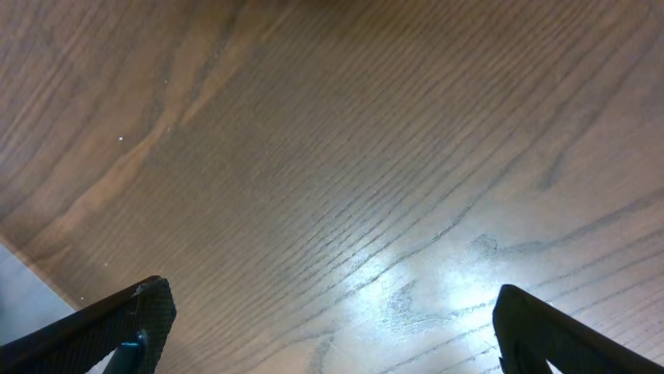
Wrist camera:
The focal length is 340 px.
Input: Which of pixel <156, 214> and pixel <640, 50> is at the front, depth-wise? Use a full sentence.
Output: Weighing pixel <156, 214> against pixel <640, 50> for camera distance, the nearer is pixel <640, 50>.
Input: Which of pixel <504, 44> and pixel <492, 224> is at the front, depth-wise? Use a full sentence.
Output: Weighing pixel <504, 44> against pixel <492, 224> for camera distance, the nearer is pixel <504, 44>.
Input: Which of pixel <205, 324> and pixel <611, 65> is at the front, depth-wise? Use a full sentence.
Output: Weighing pixel <205, 324> against pixel <611, 65> for camera distance, the nearer is pixel <611, 65>.
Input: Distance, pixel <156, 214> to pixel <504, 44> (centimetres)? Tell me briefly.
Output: Straight-line distance, pixel <156, 214> to pixel <504, 44>: 25.0 centimetres.
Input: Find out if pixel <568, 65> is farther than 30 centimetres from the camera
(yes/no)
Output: no
